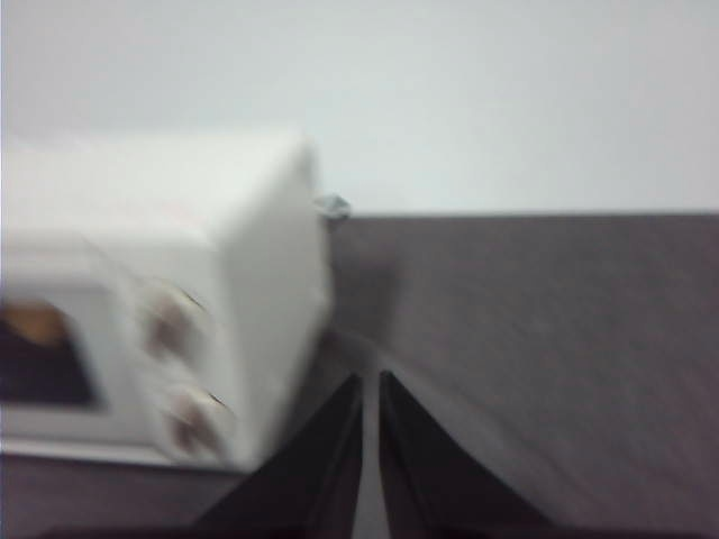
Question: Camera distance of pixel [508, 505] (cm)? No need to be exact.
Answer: 7 cm.

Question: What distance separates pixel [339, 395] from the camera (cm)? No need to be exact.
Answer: 11 cm.

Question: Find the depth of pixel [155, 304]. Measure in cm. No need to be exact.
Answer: 26 cm.

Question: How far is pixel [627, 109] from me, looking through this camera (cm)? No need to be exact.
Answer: 64 cm.

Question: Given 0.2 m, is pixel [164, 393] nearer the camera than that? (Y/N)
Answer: N.

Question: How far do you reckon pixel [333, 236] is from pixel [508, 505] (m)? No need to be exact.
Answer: 0.64 m.

